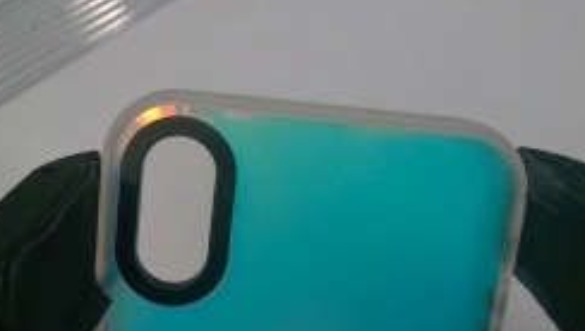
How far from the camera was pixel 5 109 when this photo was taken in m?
0.27

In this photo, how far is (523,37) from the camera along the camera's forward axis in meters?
0.28

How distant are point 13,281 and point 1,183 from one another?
20.7cm

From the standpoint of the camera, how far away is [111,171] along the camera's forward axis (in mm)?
79

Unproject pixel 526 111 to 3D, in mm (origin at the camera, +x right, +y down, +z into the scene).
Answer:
(109, -26, 251)

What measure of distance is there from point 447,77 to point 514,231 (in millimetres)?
198

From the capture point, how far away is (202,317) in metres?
0.08

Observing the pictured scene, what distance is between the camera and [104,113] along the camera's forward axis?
26.3 cm

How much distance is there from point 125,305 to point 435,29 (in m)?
0.26

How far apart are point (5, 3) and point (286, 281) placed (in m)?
0.34

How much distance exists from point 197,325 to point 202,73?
21.4 cm

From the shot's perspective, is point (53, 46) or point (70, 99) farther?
point (53, 46)

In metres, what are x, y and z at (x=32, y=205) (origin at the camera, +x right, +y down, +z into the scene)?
(-0.036, 0.005, 0.070)

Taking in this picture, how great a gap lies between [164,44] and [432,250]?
25.0 cm

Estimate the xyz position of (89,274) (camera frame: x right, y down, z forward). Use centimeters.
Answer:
(-3.2, 1.7, 8.0)

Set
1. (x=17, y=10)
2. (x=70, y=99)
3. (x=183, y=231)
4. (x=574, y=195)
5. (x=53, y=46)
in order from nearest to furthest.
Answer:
(x=574, y=195) < (x=183, y=231) < (x=70, y=99) < (x=53, y=46) < (x=17, y=10)

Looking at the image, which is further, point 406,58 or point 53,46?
point 53,46

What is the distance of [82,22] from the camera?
0.31 metres

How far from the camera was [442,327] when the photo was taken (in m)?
0.08

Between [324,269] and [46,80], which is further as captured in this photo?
[46,80]

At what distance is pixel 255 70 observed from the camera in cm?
27.9

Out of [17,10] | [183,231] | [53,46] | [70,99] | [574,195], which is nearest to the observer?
[574,195]

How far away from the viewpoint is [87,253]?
0.08 metres
